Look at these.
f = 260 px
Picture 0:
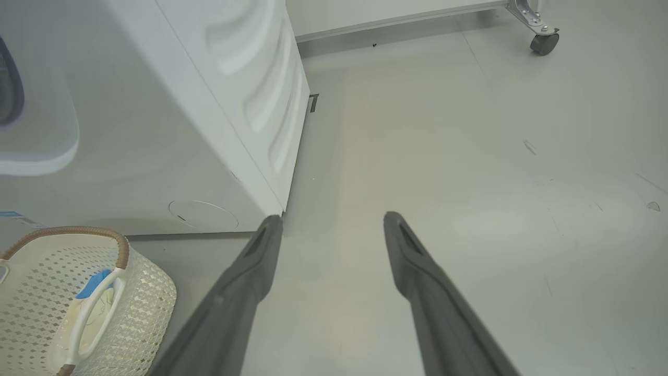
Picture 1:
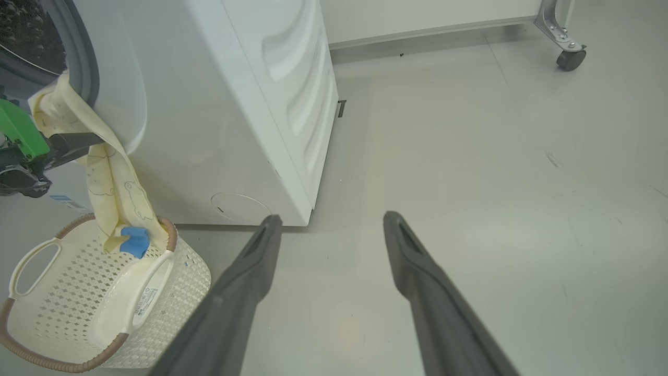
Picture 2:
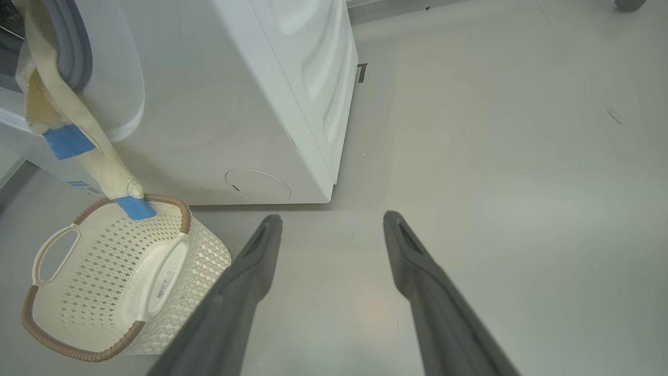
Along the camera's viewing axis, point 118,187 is 38 cm out.
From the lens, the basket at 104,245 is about 49 cm away.
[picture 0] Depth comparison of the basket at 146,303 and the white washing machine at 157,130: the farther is the basket.
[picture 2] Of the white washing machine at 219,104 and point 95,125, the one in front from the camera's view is the white washing machine at 219,104.
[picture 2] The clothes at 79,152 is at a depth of 34 cm.
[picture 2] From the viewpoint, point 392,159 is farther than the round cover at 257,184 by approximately 7 cm.
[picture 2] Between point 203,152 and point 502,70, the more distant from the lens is point 502,70.
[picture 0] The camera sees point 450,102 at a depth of 62 cm.
